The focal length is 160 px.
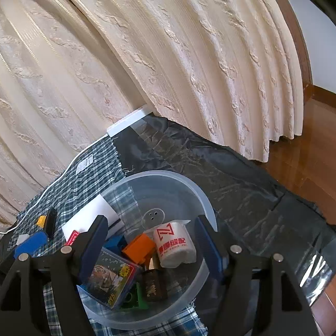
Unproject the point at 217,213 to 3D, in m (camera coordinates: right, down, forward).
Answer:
(0.063, 0.056, 0.187)

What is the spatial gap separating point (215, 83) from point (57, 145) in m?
0.685

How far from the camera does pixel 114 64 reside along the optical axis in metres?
0.434

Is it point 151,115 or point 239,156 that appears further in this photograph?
point 151,115

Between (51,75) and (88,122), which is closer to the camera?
(51,75)

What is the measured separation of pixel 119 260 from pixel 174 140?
0.271m

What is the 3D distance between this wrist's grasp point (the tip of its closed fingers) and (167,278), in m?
0.087

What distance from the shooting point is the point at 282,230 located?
130 millimetres

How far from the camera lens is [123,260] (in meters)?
0.135

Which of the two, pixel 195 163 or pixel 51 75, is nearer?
pixel 195 163

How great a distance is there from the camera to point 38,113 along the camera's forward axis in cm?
38.7

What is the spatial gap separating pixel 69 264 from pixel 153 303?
0.127 m

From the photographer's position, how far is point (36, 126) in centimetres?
41.2

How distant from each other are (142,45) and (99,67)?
171mm

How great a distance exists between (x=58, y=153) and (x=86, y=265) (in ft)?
1.957

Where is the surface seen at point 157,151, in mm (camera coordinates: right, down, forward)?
(-23, -35, 346)

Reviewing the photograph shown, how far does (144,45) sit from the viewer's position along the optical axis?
1.372 ft

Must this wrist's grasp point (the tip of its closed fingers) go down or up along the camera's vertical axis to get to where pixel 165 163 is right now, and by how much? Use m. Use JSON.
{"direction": "up", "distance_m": 0.052}

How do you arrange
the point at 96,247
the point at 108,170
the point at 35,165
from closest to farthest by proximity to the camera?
the point at 96,247 → the point at 108,170 → the point at 35,165

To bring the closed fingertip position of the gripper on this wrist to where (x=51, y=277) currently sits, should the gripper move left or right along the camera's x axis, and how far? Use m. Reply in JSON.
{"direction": "left", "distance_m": 0.039}

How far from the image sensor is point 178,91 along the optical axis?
0.538m

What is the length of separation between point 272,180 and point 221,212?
86 mm

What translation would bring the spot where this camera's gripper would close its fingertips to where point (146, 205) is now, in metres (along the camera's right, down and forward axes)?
(-0.022, 0.017, 0.122)

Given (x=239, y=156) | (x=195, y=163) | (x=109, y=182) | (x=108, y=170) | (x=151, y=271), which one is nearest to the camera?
(x=151, y=271)

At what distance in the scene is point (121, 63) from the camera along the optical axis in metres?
0.402

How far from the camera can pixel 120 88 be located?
20.45 inches

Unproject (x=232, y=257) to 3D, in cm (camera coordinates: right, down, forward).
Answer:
(3.5, 4.7, 7.0)
